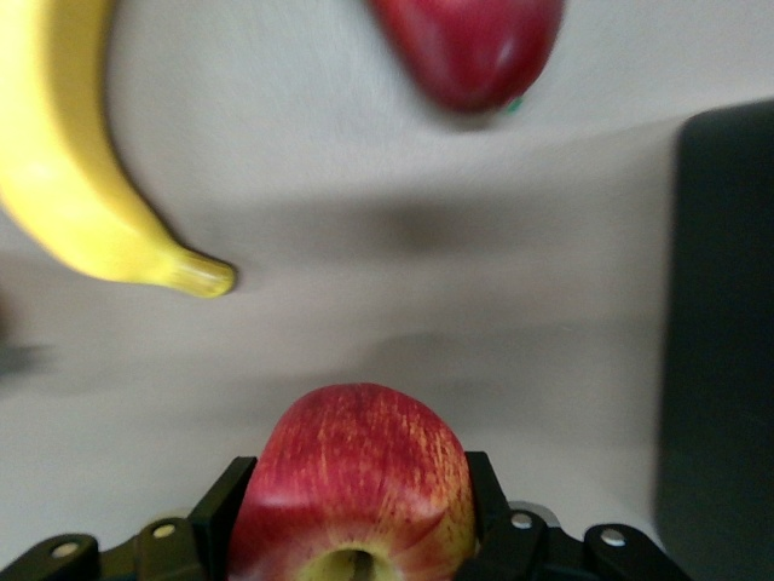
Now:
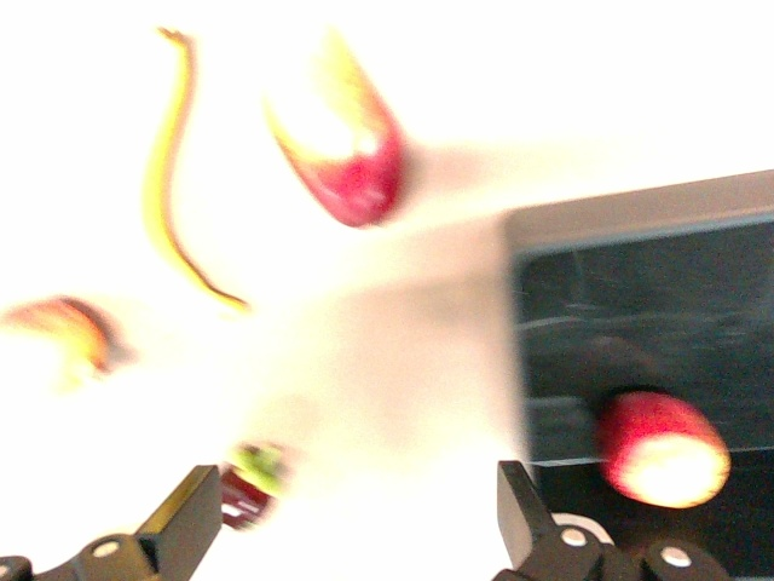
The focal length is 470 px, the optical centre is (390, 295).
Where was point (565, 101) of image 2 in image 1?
out of view
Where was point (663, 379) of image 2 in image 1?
out of view
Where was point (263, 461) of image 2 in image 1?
hidden
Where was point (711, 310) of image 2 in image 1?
out of view
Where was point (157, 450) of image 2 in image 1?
[61, 514]
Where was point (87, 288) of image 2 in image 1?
out of view
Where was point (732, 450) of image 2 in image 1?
out of view
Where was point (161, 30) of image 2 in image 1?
out of view
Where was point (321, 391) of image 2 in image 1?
hidden
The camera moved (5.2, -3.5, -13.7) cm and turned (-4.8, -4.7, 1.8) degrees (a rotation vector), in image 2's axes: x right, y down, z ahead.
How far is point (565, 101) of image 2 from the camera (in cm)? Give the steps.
Same point in image 1: out of view, so can't triangulate
Depth: about 27.7 cm
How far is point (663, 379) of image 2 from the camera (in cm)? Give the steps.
Same point in image 1: out of view, so can't triangulate
Depth: about 35.1 cm
